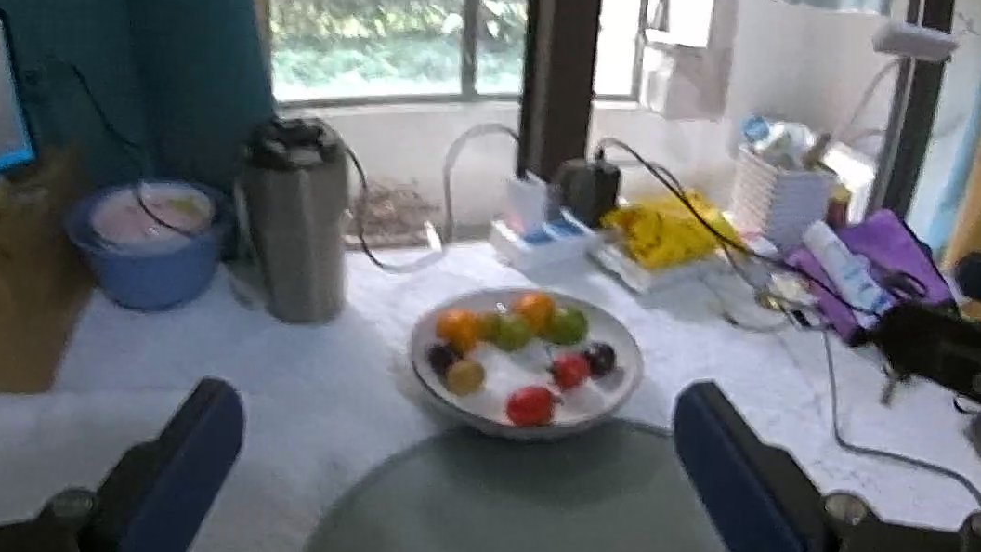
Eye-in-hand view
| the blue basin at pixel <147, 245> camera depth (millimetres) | 433 |
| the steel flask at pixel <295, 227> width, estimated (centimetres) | 8.5 |
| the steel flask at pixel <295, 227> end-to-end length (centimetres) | 17.7 |
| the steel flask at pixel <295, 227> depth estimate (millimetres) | 446 |
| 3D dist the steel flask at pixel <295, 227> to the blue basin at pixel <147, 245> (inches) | 5.3 |
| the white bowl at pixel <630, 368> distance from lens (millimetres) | 412 |
